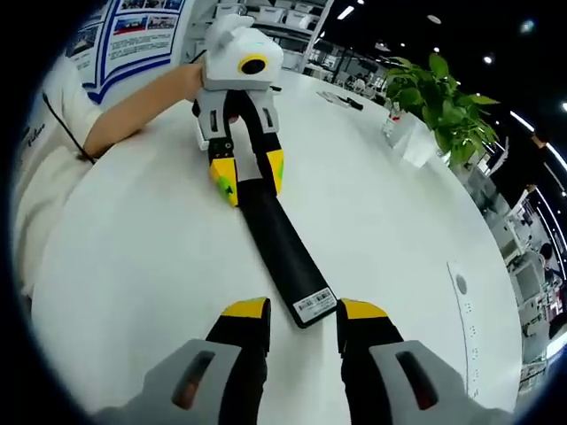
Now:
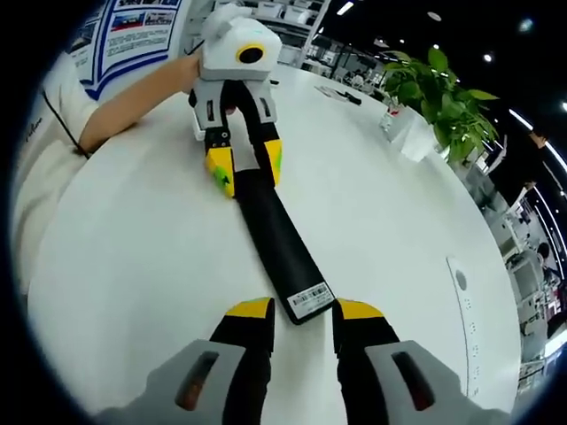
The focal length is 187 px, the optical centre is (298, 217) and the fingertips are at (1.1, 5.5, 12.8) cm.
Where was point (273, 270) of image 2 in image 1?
[277, 277]
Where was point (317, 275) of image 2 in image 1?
[321, 281]
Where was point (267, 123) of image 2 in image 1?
[269, 133]
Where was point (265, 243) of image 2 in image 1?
[269, 250]
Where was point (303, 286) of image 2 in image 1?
[308, 292]
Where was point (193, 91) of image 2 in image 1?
[197, 101]
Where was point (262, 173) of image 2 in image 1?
[265, 182]
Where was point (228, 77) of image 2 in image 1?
[231, 87]
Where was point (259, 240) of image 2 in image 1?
[263, 248]
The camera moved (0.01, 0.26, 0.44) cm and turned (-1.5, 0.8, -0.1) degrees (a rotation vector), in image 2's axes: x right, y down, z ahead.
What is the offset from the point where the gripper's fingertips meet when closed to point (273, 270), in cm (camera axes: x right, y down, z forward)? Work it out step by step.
Match in image 1: (277, 277)
Lens distortion: small
Without the rotation = (277, 277) rotated by (1.5, -0.8, 0.1) degrees = (274, 272)
Parallax in y = 272 − 270 = 2 px, too small to triangulate
Depth ≈ 13.4 cm
Right of the camera ≈ -1.9 cm
Down from the camera ≈ 4.0 cm
Offset = (right, down, depth) − fingertips = (-1.9, 4.0, 13.4) − (1.1, 5.5, 12.8) = (-3.0, -1.5, 0.6) cm
Would the fingertips close on that exact spot? maybe
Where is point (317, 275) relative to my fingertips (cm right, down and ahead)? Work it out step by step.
Match in image 1: (321, 281)
Lens distortion: small
Without the rotation = (321, 281) rotated by (1.5, -0.8, 0.1) degrees = (318, 276)
Parallax in x = 318 − 317 = 1 px, too small to triangulate
Depth ≈ 13.5 cm
Right of the camera ≈ 1.4 cm
Down from the camera ≈ 4.4 cm
Offset = (right, down, depth) − fingertips = (1.4, 4.4, 13.5) − (1.1, 5.5, 12.8) = (0.3, -1.1, 0.7) cm
Would the fingertips close on that exact spot? maybe
